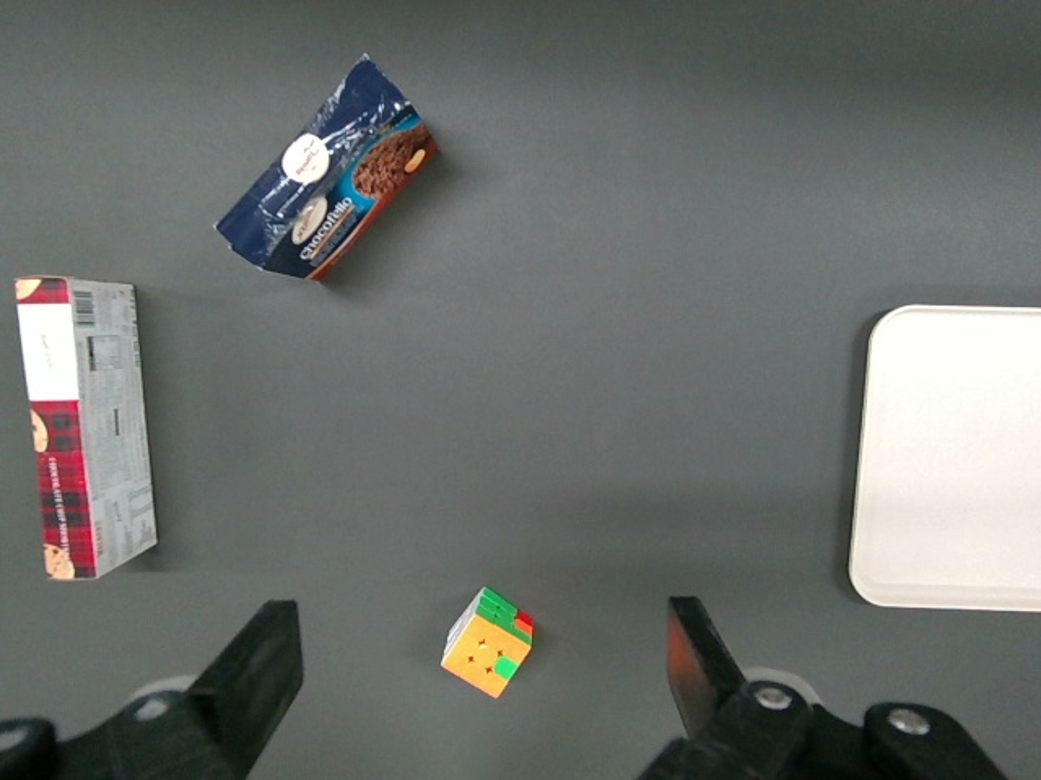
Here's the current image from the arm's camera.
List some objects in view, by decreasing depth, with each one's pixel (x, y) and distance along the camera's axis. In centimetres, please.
white plastic tray: [947, 507], 55.5 cm
rubik's cube: [488, 642], 51.8 cm
red white cookie box: [80, 346], 46.9 cm
blue cookie package: [366, 142], 42.8 cm

